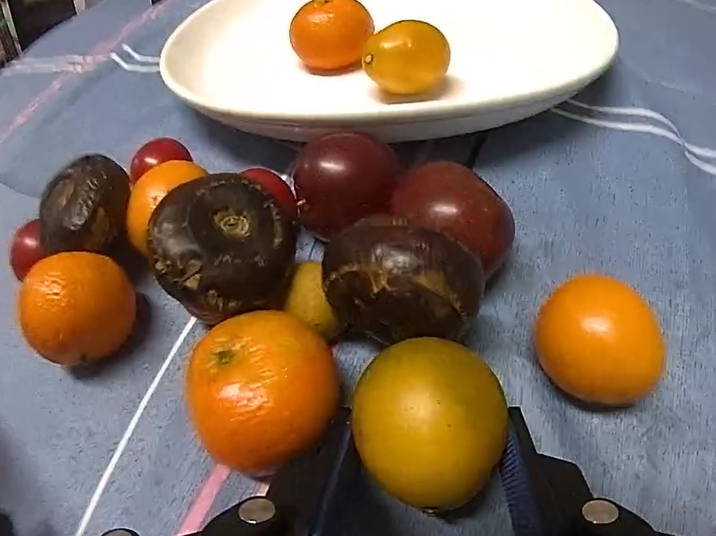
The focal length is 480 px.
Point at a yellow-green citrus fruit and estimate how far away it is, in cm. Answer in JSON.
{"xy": [430, 422], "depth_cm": 9.9}
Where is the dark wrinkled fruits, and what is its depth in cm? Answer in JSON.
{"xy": [399, 282], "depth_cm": 11.0}
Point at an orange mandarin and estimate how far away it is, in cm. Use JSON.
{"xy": [331, 33], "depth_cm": 21.1}
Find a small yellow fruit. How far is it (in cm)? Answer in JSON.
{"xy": [407, 56], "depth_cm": 19.0}
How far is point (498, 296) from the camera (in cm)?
15.6
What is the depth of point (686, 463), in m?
0.120
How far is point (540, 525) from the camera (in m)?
0.077
